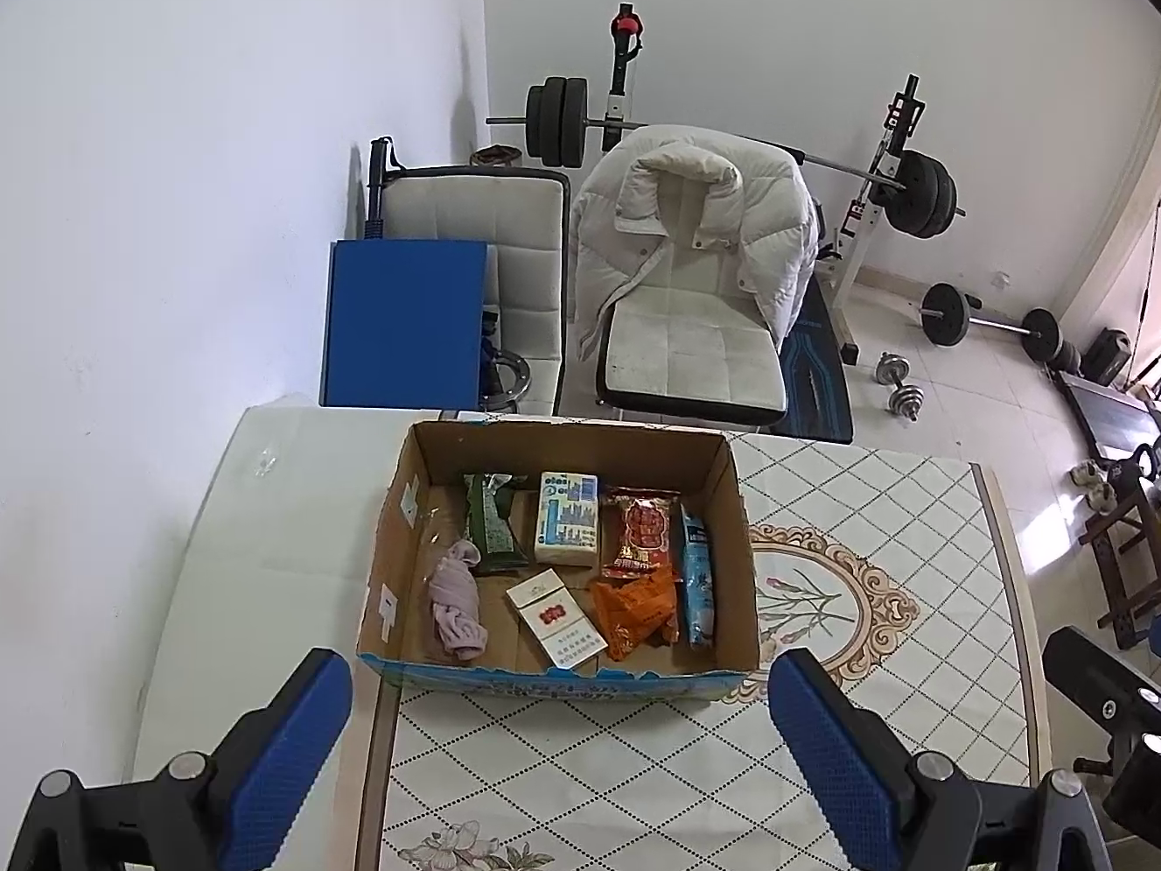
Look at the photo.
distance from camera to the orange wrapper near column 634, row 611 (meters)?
Roughly 0.481 meters
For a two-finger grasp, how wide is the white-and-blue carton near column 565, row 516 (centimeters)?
Roughly 6.2 centimeters
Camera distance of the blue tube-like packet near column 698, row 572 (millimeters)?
Roughly 527 millimeters
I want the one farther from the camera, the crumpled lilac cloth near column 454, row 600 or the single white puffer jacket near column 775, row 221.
The single white puffer jacket
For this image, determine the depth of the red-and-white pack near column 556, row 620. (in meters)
Roughly 0.516 meters
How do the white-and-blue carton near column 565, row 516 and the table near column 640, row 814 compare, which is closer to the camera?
The table
